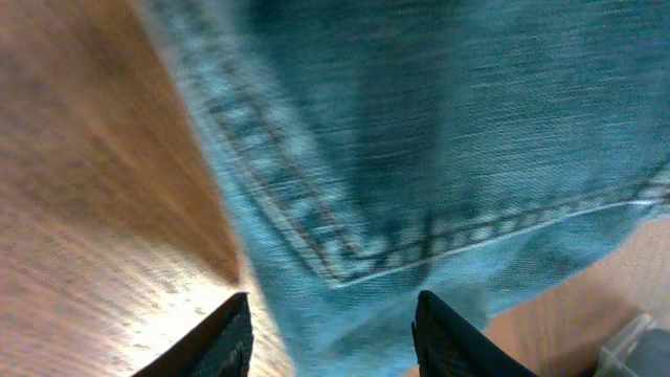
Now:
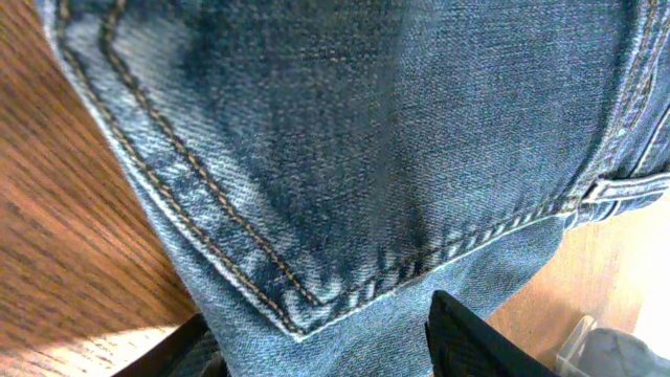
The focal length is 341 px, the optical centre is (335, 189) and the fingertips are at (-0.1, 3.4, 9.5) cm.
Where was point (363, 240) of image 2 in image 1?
[416, 202]
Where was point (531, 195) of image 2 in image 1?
[607, 177]
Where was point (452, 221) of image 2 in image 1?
[512, 195]
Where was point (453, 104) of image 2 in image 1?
[533, 67]
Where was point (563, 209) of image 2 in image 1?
[643, 197]
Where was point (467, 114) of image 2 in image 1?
[548, 80]
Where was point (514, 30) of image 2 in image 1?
out of view
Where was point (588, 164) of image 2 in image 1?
out of view
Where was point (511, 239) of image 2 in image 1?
[575, 222]
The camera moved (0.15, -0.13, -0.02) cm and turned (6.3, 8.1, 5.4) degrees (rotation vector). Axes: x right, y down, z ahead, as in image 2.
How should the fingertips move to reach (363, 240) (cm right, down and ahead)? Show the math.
In image 1: (416, 202)
Lens distortion: small
Corrected for the turn = (416, 202) rotated by (-6.3, -8.1, -5.4) degrees = (370, 234)
Disparity in x = 370 - 363 = 7 px, too small to triangulate
Depth ≈ 7.5 cm
Right of the camera = (x - centre x) × depth / focal length = (363 - 335) × 7.5 / 341 = 0.6 cm
Down from the camera = (y - centre y) × depth / focal length = (240 - 189) × 7.5 / 341 = 1.1 cm
Offset = (right, down, depth) - fingertips = (0.6, 1.1, 7.5) - (-0.1, 3.4, 9.5) = (0.7, -2.3, -2.0) cm
Between the fingers? no
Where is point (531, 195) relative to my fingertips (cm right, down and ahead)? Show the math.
In image 1: (607, 177)
Lens distortion: small
Corrected for the turn = (607, 177) rotated by (-6.3, -8.1, -5.4) degrees = (535, 193)
Disparity in x = 535 - 531 = 4 px, too small to triangulate
Depth ≈ 10.9 cm
Right of the camera = (x - centre x) × depth / focal length = (531 - 335) × 10.9 / 341 = 6.3 cm
Down from the camera = (y - centre y) × depth / focal length = (195 - 189) × 10.9 / 341 = 0.2 cm
Offset = (right, down, depth) - fingertips = (6.3, 0.2, 10.9) - (-0.1, 3.4, 9.5) = (6.4, -3.2, 1.4) cm
Between the fingers? no
